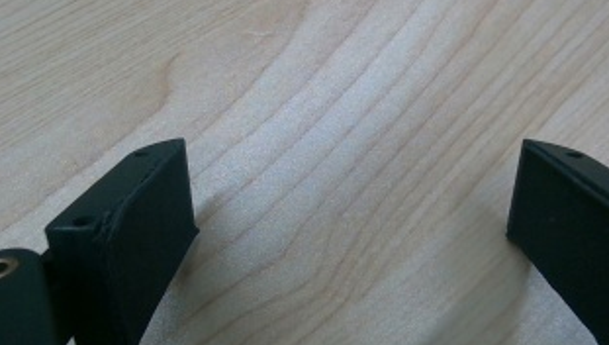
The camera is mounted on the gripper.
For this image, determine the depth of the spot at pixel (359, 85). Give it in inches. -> Its depth is about 4.7 inches.
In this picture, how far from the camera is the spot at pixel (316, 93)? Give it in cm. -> Its depth is about 11.8 centimeters.
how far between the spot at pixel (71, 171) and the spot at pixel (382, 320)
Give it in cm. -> Straight line: 8.5 centimeters.
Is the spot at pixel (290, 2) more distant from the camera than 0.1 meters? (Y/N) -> Y
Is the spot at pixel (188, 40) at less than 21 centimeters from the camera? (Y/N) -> Y
